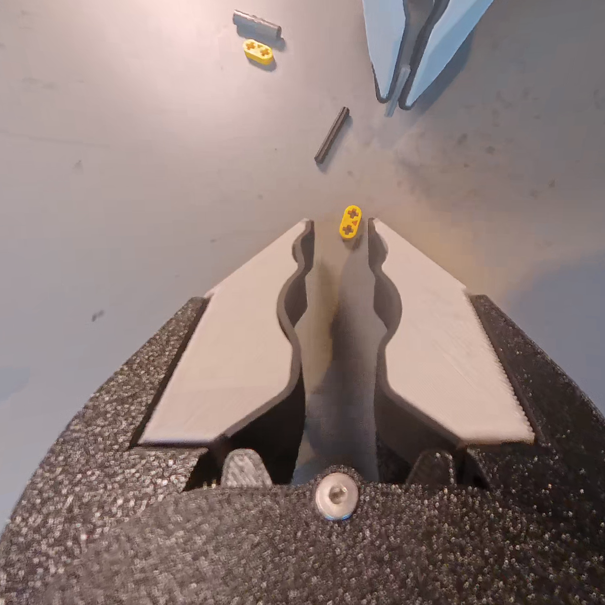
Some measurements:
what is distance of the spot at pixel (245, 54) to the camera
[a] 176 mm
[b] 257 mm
[a]
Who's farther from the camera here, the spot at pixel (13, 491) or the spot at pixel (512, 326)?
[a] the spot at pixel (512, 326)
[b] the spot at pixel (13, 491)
[b]
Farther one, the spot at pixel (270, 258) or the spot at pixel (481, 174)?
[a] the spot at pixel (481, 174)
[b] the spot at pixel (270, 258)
[a]
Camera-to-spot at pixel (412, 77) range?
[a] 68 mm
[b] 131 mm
[b]
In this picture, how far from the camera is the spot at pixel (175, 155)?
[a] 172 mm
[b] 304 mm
[a]
